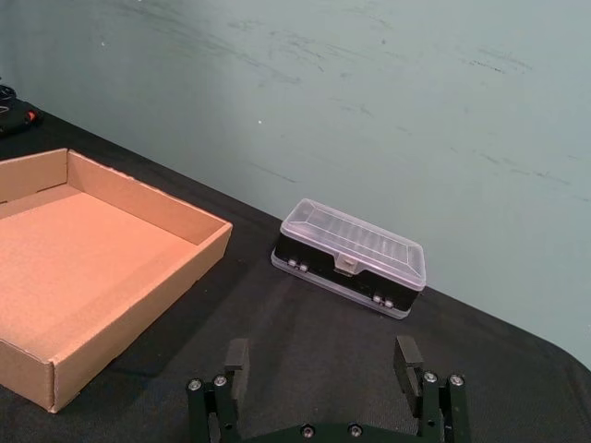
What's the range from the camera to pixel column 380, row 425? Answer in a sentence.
From the lens, pixel column 380, row 425 is about 263 mm away.

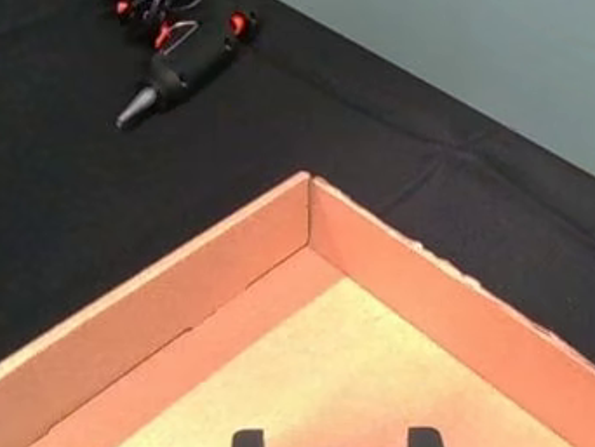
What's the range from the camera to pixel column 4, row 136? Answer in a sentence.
From the lens, pixel column 4, row 136 is about 356 mm away.

